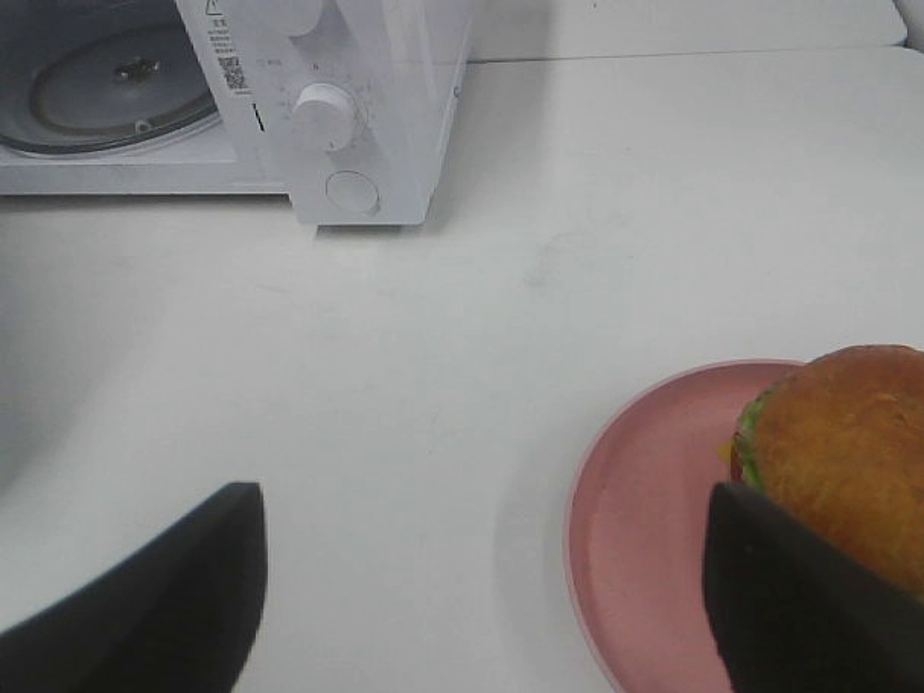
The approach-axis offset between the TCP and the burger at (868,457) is 12 cm.
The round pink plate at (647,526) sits 27 cm from the gripper's fingertips.
